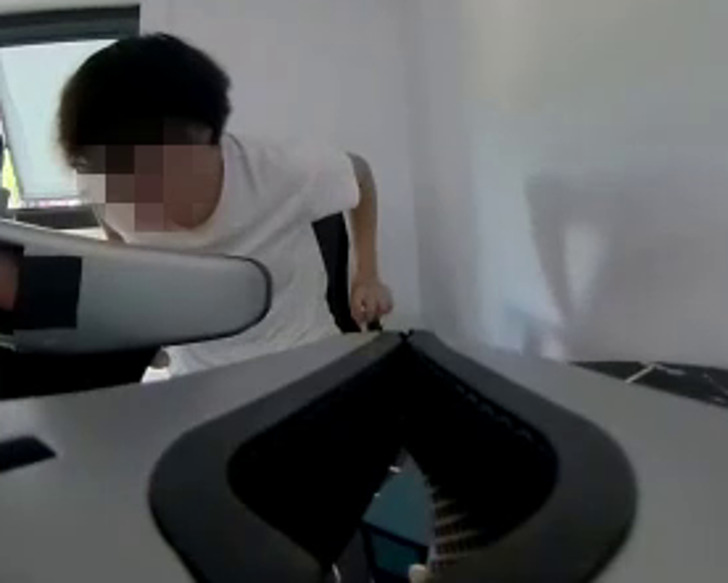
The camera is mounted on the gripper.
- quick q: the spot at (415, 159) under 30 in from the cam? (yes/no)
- No.
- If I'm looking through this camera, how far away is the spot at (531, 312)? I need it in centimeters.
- It's roughly 97.5 cm from the lens.
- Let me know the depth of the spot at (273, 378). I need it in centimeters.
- I'd say 8.9 cm.
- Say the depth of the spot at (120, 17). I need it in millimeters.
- The depth is 1272 mm.
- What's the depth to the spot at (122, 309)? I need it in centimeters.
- Approximately 10.7 cm.
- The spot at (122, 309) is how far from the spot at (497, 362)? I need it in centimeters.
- 9.9 cm or so.
